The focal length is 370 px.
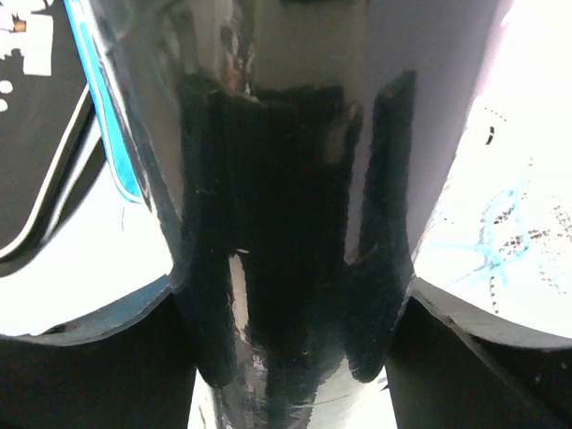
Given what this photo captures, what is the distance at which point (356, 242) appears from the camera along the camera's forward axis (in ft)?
0.20

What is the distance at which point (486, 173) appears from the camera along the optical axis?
1.668 feet

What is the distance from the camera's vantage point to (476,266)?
437 millimetres

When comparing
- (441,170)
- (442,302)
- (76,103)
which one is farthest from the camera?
(76,103)

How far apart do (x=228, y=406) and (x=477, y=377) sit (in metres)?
0.07

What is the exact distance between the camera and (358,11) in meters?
0.04

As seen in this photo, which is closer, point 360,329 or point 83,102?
point 360,329

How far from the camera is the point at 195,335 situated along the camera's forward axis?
0.308 feet

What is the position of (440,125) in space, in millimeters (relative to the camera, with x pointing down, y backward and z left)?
(-13, -54, -23)

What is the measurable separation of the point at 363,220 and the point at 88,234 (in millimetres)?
357

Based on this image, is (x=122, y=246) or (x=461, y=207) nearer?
(x=122, y=246)

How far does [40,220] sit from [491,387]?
1.225ft

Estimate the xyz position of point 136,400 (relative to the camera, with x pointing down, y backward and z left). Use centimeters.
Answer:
(3.9, -7.7, 3.2)

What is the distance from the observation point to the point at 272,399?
94mm

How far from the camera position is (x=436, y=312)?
0.08 m

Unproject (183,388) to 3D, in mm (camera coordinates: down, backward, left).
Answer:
(53, -111, 31)

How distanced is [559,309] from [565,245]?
0.09m

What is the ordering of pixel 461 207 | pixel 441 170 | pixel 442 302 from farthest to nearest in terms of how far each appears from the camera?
pixel 461 207 > pixel 442 302 > pixel 441 170

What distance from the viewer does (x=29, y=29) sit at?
419mm

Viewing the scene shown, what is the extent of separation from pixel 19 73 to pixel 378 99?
18.65 inches

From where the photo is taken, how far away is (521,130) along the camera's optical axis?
571 millimetres

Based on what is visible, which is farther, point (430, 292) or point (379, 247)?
point (430, 292)
